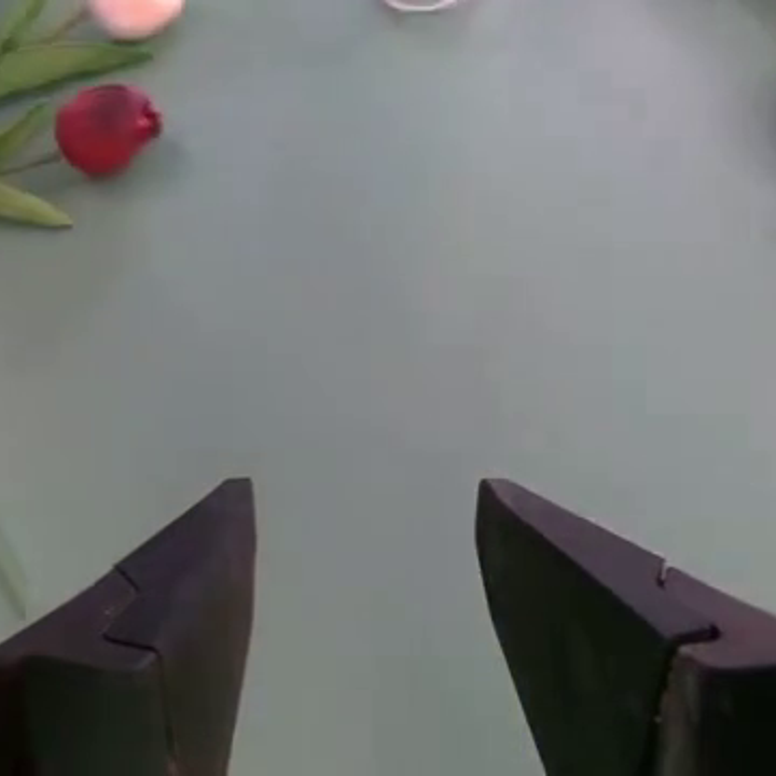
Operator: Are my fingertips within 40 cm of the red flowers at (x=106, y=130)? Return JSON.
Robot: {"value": true}
